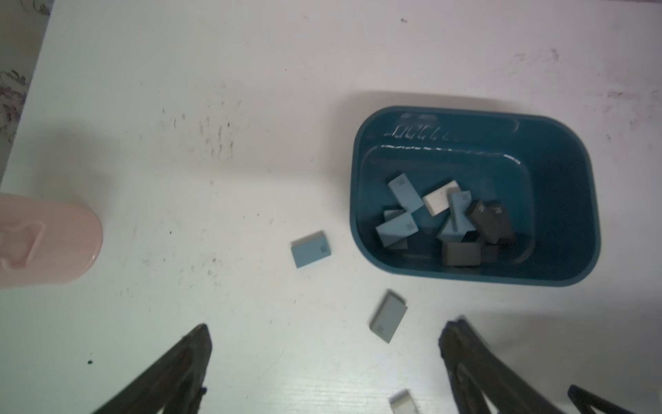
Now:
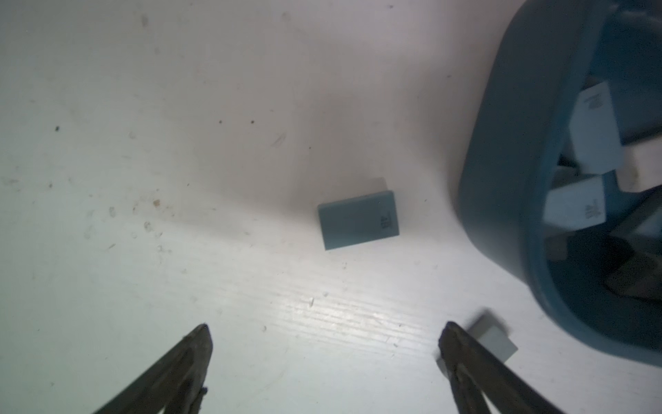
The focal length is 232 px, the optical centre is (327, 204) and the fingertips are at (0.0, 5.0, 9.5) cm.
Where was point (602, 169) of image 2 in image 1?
[415, 208]
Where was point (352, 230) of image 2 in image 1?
[308, 256]
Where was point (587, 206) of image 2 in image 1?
[407, 224]
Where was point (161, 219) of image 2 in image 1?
[216, 267]
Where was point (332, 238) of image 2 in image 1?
[299, 262]
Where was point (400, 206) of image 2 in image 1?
[330, 241]
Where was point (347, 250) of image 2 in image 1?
[308, 267]
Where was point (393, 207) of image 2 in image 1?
[326, 241]
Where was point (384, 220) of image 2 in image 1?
[322, 248]
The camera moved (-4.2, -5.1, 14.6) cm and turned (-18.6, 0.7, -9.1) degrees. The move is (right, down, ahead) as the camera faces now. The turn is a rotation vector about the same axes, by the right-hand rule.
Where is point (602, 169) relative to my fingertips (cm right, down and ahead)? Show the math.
In image 1: (415, 208)
Lens distortion: small
Corrected for the turn = (415, 208) rotated by (18.6, -0.7, 9.1) degrees = (419, 145)
Disparity in x = 419 - 602 = -183 px
Pixels from centre = 419 - 327 = 92 px
Depth = (focal length * move right - pixels from centre * move ahead) / disparity = (232 * (-4.2) - 92 * 14.6) / (-183) = (-974.4 - 1343.2) / (-183) = -2317.6 / (-183) = 12.7 cm
Right of the camera ≈ 15.1 cm
Down from the camera ≈ -1.7 cm
From the fingertips = (right, down, depth) - fingertips = (15.1, -1.7, 12.7) - (0.0, 5.0, 9.5) = (15.1, -6.7, 3.2) cm
Between the fingers? no
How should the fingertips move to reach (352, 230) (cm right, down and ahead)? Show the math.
In image 1: (308, 256)
Lens distortion: small, but non-square pixels can throw off triangulation
Estimated depth ≈ 13.2 cm
Right of the camera = (x - centre x) * depth / focal length = (352 - 327) * 13.2 / 232 = 1.4 cm
Down from the camera = (y - centre y) * depth / focal length = (230 - 204) * 13.2 / 232 = 1.5 cm
From the fingertips = (right, down, depth) - fingertips = (1.4, 1.5, 13.2) - (0.0, 5.0, 9.5) = (1.4, -3.5, 3.7) cm
Between the fingers? no
